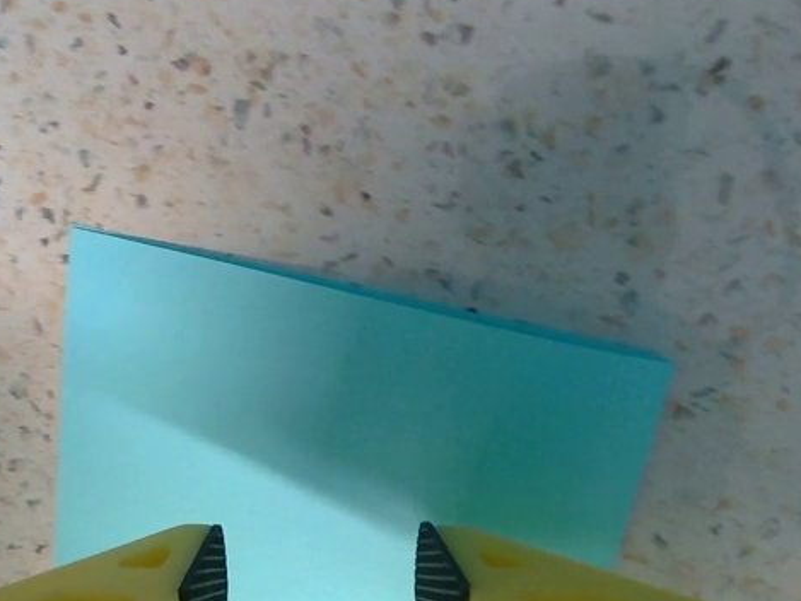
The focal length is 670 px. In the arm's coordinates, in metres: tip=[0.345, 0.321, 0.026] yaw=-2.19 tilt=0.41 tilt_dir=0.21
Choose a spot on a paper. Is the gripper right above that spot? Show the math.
Paper: at (315, 417)
Going straight down, the gripper lands at: (351, 506)
Error right in the picture ≈ -0.005 m
Error up in the picture ≈ 0.015 m
Picture right, in the arm's axes = (cos(yaw), sin(yaw)) = (cos(-2.19), sin(-2.19)) = (-0.580, -0.814)
Picture up, in the arm's axes = (-sin(yaw), cos(yaw)) = (0.814, -0.580)
Move = error right × picture right + error up × picture up = -0.005 × (-0.580, -0.814) + 0.015 × (0.814, -0.580) = (0.015, -0.005) m
New position = tip + move = (0.345, 0.321) + (0.015, -0.005) = (0.360, 0.316) m
Distance to move = √(0.015² + (-0.005)²) = 0.016 m
Lined up (within 0.02 m)? 0.016 < 0.02, so yes
